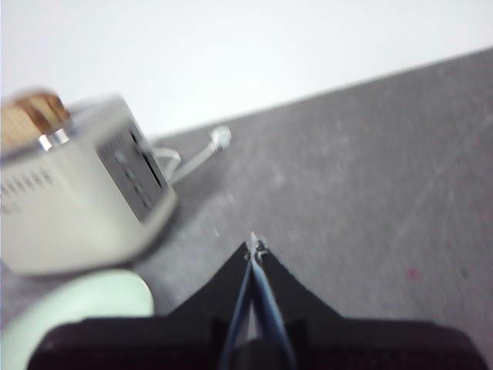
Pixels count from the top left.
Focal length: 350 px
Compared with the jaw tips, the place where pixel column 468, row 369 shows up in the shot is lower.
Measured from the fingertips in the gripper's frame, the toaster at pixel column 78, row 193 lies 0.190 m to the left, 0.075 m down and 0.237 m forward.
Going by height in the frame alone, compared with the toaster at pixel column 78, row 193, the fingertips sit lower.
